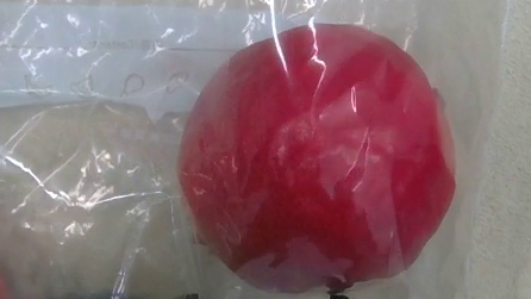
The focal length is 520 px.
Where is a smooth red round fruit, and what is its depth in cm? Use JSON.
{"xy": [317, 180], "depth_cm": 12.0}
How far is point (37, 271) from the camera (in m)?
0.18
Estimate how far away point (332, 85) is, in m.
0.12
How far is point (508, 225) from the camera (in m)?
0.19
